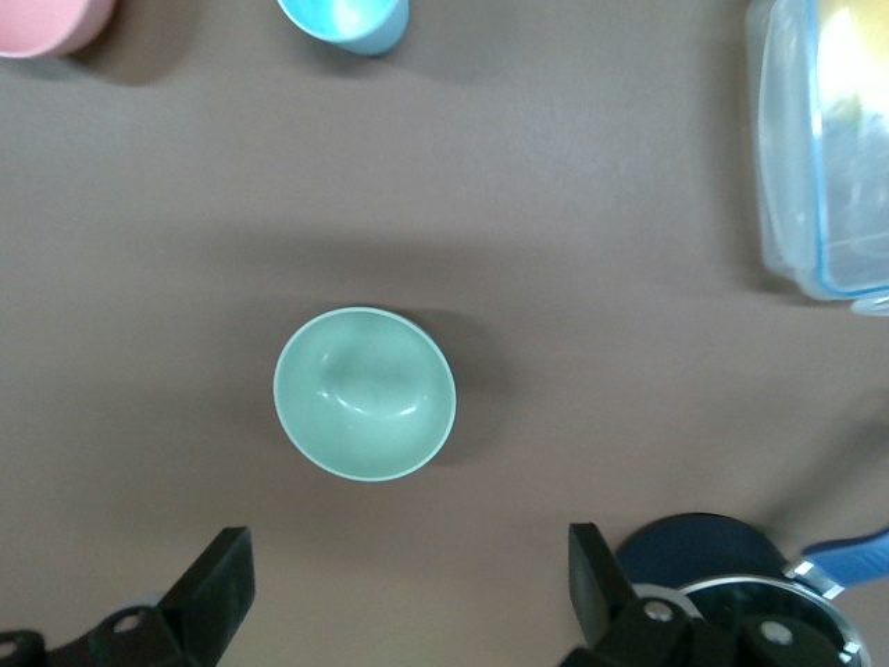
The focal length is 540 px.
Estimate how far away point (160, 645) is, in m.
0.10
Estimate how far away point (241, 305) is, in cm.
43.7
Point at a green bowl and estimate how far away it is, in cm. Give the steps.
Pixel: (366, 392)
Opposite edges: (274, 394), (454, 394)
Span in the image = 454 - 274 = 180 px
True span ≈ 13.4 cm
Depth = focal length · true span / span in the image = 540 · 13.4 / 180 = 40.2 cm
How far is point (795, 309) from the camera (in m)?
0.40
